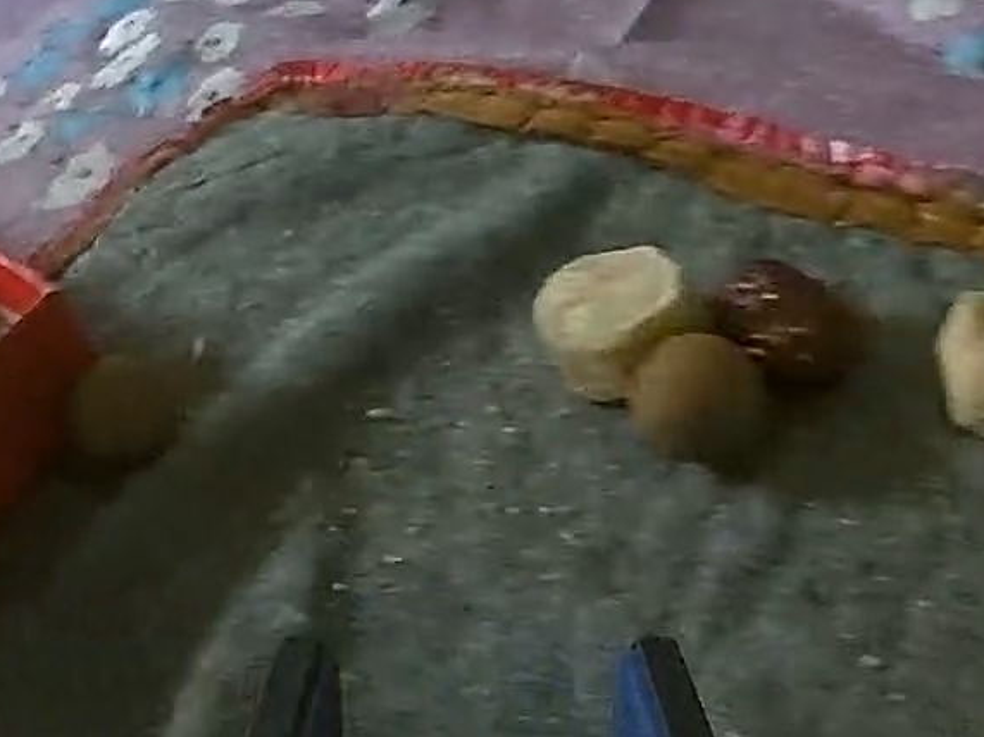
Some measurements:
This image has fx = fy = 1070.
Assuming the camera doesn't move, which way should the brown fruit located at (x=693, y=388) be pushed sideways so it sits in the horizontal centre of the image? left
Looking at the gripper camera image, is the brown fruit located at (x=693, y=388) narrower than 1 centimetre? no
